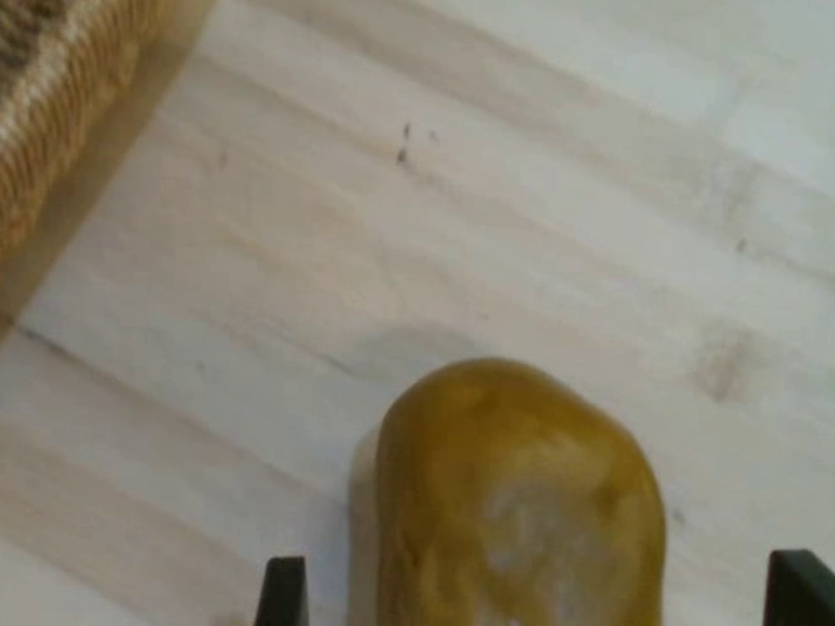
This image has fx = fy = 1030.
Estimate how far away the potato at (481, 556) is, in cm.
21.0
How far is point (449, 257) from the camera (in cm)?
27.7
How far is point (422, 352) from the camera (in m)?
0.268
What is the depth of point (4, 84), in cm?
28.0
